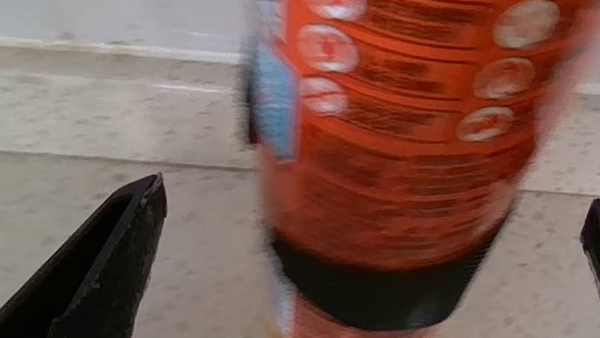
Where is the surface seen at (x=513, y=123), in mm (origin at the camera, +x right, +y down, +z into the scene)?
(31, -7, 82)

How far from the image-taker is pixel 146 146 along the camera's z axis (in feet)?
0.737

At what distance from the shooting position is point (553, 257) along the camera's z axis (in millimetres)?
200

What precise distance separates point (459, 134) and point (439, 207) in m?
0.017

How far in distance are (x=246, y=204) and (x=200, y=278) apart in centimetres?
3.6

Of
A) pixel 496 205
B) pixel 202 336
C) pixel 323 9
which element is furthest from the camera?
pixel 202 336

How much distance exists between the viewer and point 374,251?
105 mm

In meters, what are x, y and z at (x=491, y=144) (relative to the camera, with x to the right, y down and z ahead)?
(0.029, -0.004, 0.084)

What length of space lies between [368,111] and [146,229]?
0.058 metres

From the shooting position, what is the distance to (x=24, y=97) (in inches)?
8.44

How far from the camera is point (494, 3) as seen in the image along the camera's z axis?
6.6cm

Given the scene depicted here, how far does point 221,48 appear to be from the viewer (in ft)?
0.660

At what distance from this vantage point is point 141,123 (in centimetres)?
21.6

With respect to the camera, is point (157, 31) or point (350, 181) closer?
point (350, 181)

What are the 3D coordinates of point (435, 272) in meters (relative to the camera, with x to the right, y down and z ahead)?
(0.027, 0.020, 0.110)

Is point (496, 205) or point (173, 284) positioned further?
point (173, 284)

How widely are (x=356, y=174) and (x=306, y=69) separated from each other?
0.019 meters

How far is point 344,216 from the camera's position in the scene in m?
0.100

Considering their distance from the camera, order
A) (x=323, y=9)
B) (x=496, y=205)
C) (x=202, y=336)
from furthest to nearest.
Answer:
(x=202, y=336) > (x=496, y=205) > (x=323, y=9)

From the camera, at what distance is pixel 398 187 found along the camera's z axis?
0.298 feet

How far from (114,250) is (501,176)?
6.7 centimetres

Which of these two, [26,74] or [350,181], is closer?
[350,181]
